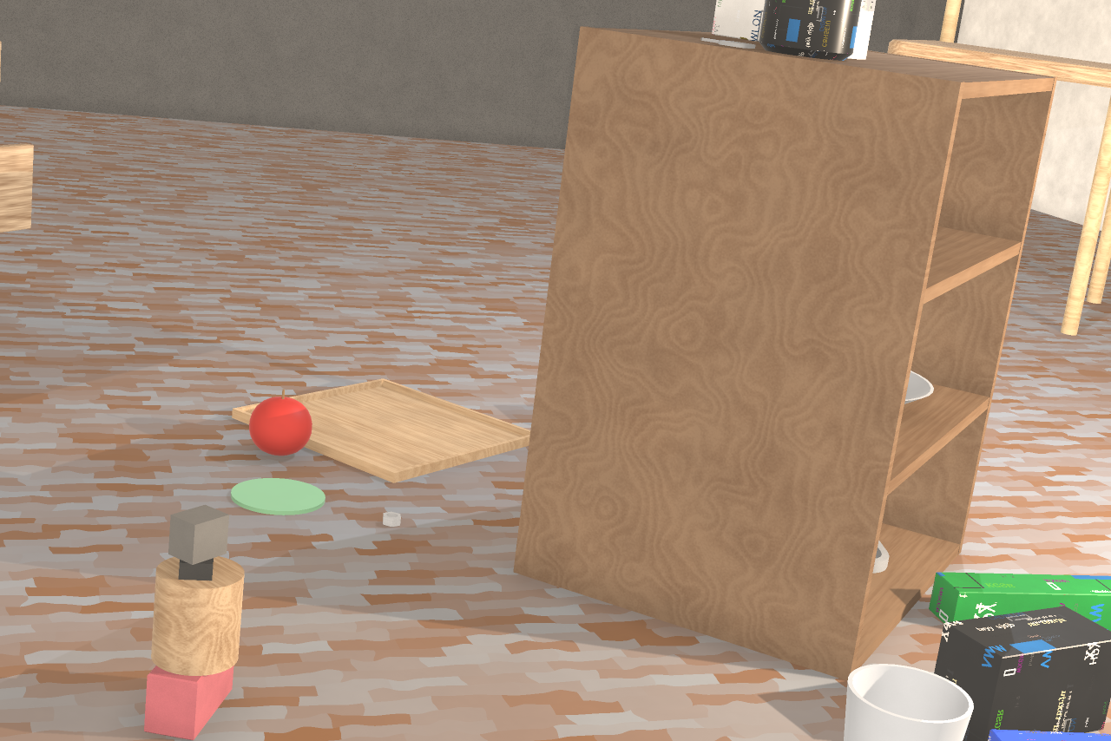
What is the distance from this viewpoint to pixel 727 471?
4.132 feet

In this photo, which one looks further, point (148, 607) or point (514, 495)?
point (514, 495)

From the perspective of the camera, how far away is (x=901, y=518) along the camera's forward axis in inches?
62.12

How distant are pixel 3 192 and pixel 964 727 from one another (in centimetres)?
135.8

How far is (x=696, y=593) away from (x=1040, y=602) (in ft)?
1.077

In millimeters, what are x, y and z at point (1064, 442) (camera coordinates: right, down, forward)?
(668, 94, 2024)

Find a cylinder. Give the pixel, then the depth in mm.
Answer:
(197, 619), 1016 mm

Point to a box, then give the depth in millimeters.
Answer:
[1029,671], 1148 millimeters

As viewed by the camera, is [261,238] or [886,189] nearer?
[886,189]

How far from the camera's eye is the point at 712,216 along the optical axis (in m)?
1.227

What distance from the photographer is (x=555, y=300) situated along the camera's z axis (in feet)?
4.288

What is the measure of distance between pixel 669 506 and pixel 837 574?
151mm

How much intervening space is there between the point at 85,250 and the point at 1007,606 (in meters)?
1.595

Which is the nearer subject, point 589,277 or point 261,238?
point 589,277

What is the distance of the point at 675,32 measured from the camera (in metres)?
1.380

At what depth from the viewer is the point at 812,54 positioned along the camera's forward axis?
47.84 inches

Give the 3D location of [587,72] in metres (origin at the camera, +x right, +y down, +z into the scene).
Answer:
(0.026, -0.243, 1.256)

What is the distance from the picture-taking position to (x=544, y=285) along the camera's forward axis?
2.577 m

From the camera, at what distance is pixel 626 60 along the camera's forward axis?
4.061ft
